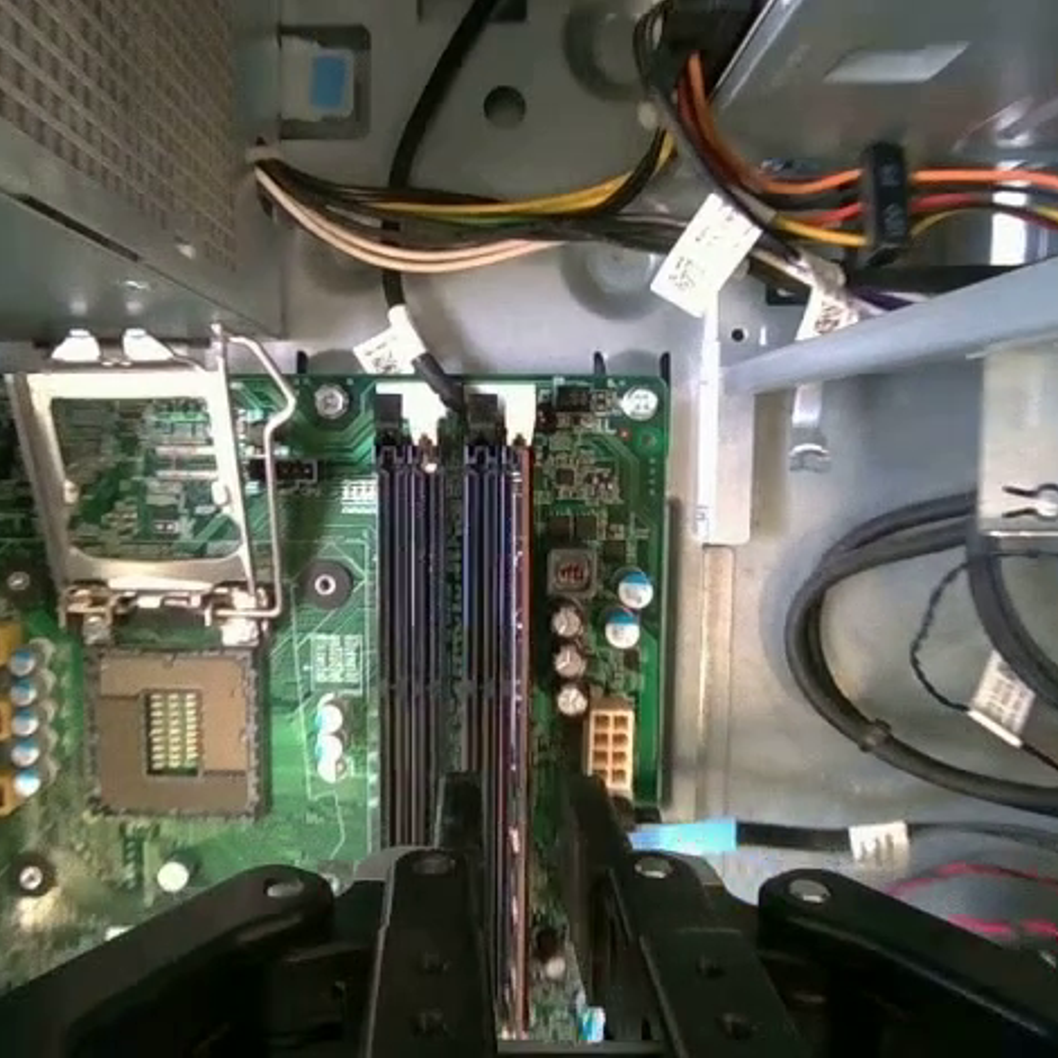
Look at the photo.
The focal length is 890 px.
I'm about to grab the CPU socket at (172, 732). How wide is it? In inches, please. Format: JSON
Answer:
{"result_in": 1.6}
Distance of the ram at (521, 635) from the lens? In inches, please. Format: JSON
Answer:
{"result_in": 7.9}
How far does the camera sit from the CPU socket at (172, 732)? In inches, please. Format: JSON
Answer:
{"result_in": 8.5}
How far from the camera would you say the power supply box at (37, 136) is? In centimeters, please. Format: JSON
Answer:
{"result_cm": 9.7}
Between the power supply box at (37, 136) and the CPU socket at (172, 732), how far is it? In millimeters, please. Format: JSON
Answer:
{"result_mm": 154}
